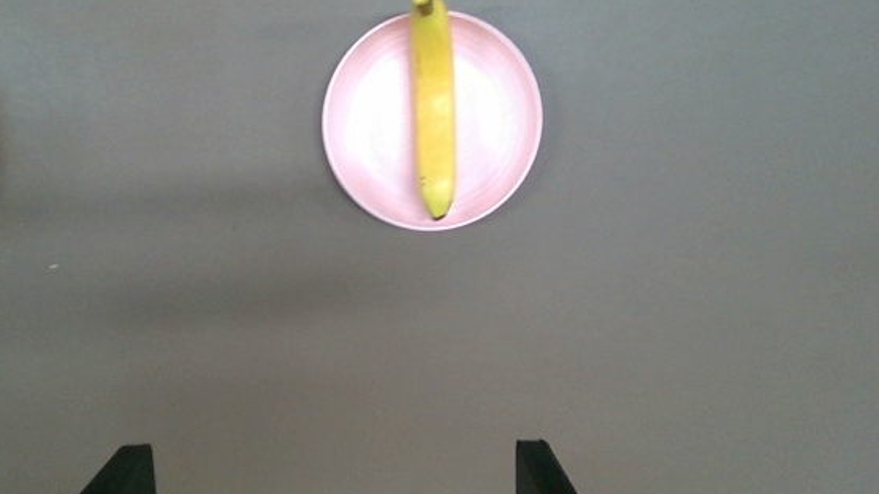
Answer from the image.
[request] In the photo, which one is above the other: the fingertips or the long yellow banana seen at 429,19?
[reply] the long yellow banana seen at 429,19
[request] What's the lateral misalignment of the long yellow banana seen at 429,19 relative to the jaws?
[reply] right 5.7 cm
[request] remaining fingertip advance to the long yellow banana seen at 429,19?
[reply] 34.6 cm
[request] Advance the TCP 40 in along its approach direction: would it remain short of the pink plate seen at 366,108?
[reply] no
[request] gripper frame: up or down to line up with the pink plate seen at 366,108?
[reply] up
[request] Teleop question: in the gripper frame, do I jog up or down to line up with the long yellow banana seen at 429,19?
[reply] up
